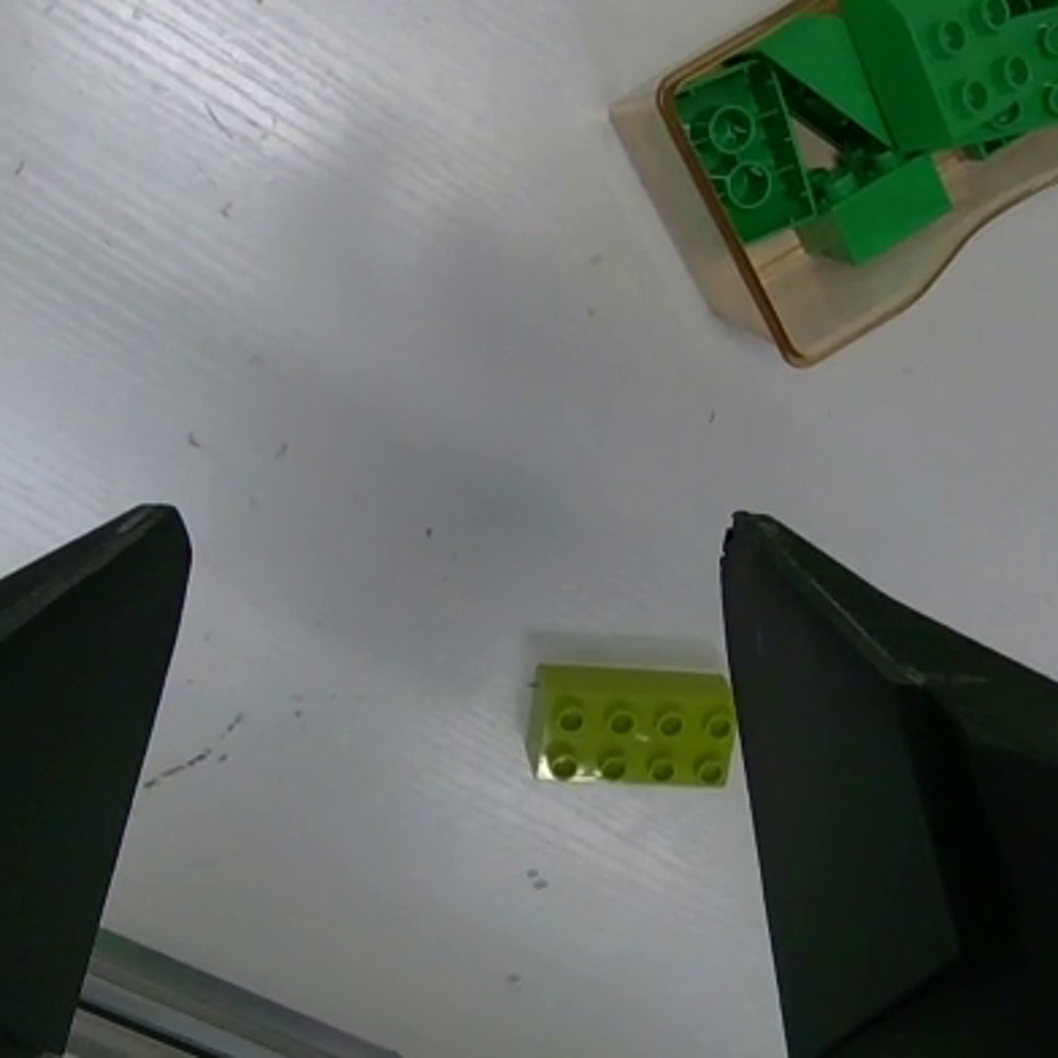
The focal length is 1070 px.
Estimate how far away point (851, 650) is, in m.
0.09
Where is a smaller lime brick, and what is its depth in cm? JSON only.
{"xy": [607, 726], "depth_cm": 32.7}
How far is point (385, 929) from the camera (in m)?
0.36
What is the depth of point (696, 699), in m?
0.33
